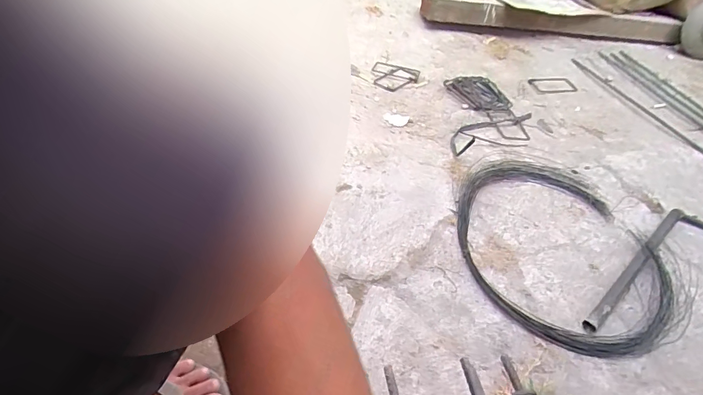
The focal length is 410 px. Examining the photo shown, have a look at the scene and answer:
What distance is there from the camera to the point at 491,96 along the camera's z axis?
1.198 metres

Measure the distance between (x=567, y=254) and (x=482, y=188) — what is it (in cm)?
20.8

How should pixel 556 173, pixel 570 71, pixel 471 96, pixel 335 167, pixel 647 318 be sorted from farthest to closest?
pixel 570 71, pixel 471 96, pixel 556 173, pixel 335 167, pixel 647 318

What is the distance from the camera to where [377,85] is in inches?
47.59

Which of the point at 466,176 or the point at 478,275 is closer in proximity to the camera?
the point at 478,275

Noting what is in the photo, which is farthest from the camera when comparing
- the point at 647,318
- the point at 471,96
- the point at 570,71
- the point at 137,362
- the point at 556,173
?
the point at 570,71

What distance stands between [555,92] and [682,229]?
2.086 ft

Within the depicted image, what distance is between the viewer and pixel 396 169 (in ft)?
2.901

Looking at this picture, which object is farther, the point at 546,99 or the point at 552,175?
the point at 546,99

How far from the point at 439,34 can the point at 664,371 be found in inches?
49.50

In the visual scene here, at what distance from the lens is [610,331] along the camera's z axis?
2.092 feet

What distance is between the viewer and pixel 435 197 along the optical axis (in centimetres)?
83.0

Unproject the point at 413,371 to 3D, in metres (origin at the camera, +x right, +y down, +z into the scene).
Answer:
(0.087, 0.244, 0.572)

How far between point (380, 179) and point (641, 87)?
112.8 cm

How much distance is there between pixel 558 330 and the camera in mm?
635

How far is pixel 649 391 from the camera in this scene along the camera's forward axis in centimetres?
58.2

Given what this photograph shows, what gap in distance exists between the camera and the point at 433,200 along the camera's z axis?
82.3 centimetres

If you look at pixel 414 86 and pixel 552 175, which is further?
pixel 414 86

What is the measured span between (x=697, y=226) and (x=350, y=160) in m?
0.744

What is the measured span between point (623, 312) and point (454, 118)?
616 mm

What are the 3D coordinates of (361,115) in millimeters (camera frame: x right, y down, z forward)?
(27, -213, 1063)

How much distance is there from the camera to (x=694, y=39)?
64.17 inches

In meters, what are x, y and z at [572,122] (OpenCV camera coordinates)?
(0.643, -0.217, 1.187)
